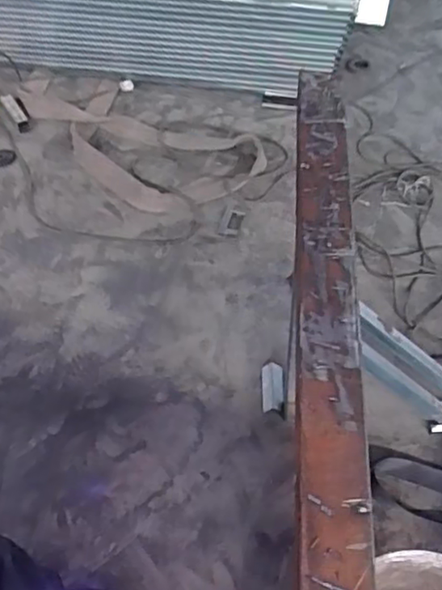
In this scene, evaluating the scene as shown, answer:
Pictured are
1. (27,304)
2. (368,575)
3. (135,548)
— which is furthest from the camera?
(27,304)

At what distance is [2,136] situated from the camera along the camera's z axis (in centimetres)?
210.5

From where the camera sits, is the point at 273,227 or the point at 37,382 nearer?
the point at 37,382

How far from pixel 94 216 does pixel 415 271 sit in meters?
0.92

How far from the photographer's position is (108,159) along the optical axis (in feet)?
6.55

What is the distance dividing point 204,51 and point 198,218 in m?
0.68

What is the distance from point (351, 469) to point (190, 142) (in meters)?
1.57

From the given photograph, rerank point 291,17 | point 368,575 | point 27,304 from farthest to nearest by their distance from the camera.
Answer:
1. point 291,17
2. point 27,304
3. point 368,575

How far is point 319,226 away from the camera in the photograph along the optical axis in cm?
89.2

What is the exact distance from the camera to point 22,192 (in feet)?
6.39

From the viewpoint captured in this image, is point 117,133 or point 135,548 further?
point 117,133

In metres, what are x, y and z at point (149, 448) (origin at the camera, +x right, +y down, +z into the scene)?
(-0.163, 0.350, 1.392)

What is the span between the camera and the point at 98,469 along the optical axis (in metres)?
1.38

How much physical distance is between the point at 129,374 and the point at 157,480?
299 mm

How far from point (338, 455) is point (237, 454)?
707mm

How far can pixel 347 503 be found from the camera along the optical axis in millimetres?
635

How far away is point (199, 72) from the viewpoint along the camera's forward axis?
7.290 feet

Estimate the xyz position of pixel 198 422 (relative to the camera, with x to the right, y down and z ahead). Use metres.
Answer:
(-0.053, 0.301, 1.438)

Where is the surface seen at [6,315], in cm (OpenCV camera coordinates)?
(-55.0, 6.0, 166.1)

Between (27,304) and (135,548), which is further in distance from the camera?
(27,304)

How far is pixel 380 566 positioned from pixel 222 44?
69.74 inches

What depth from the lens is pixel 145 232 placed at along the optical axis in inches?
72.56

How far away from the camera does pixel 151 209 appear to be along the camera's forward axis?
73.83 inches
